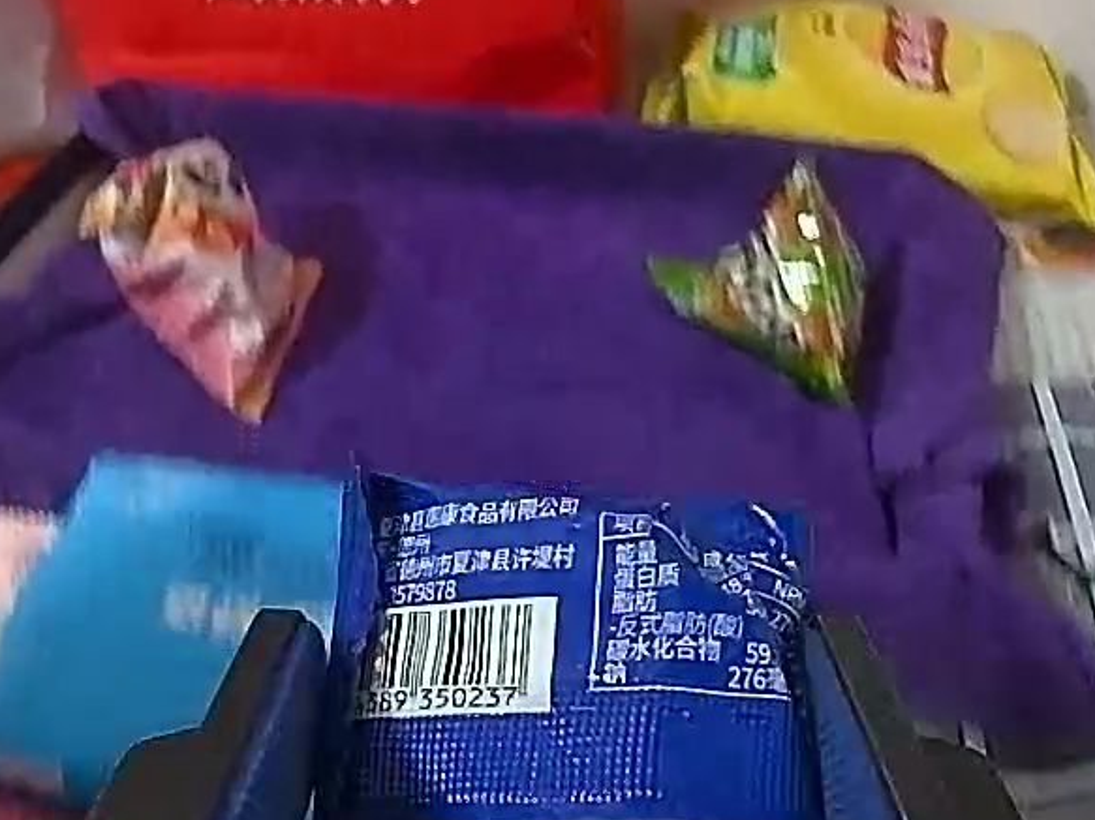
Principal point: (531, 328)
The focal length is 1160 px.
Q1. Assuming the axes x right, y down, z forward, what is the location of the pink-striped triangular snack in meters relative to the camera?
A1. (-0.112, -0.018, 0.347)

